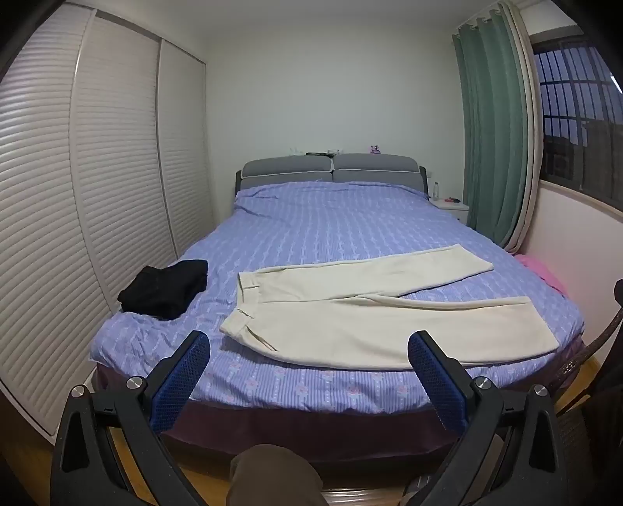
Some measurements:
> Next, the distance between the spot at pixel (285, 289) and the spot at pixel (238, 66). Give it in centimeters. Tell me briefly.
Just about 271.2cm.
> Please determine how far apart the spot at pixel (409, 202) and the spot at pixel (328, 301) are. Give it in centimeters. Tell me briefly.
About 145.6cm apart.
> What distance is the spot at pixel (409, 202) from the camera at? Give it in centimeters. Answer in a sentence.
The camera is 176.9cm from the spot at pixel (409, 202).
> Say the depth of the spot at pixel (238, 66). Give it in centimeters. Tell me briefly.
192.9cm, roughly.
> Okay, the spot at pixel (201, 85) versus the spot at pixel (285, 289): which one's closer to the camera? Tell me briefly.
Going with the spot at pixel (285, 289).
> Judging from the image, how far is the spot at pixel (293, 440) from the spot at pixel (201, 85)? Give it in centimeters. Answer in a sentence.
I get 309.5cm.
